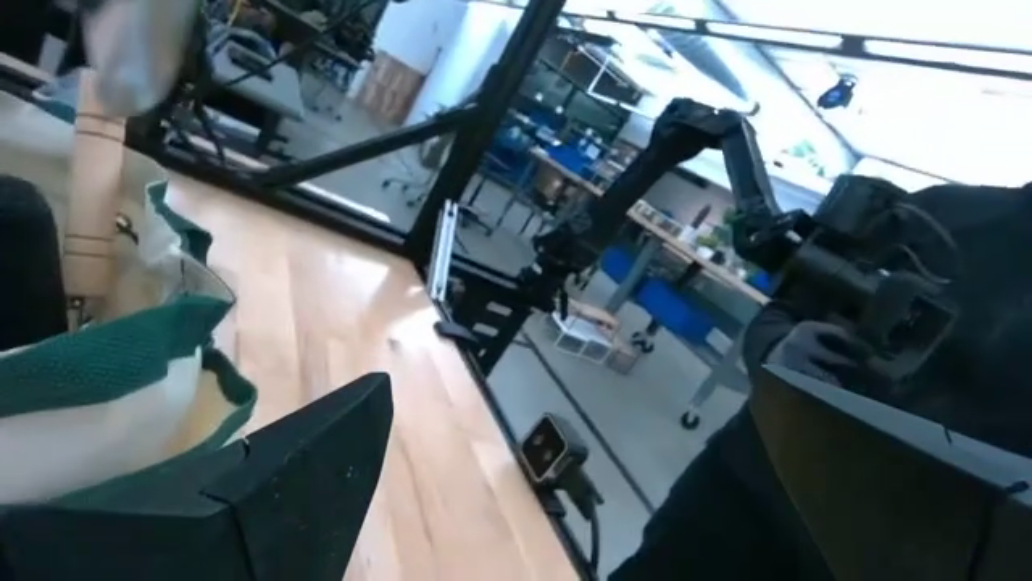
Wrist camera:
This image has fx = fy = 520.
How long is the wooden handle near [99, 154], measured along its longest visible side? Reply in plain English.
Looks like 7.7 centimeters.

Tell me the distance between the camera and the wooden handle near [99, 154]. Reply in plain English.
Somewhere near 20.8 centimeters.

